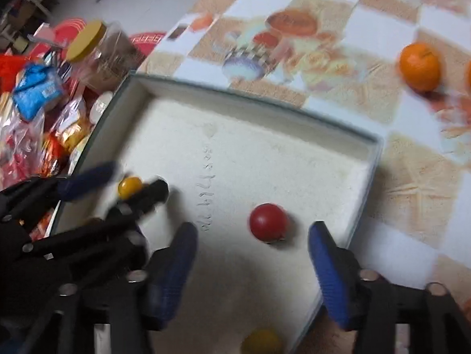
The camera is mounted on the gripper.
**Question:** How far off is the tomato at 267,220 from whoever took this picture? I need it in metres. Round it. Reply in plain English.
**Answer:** In this image, the depth of the tomato at 267,220 is roughly 0.14 metres.

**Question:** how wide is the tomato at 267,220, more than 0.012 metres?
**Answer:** Yes

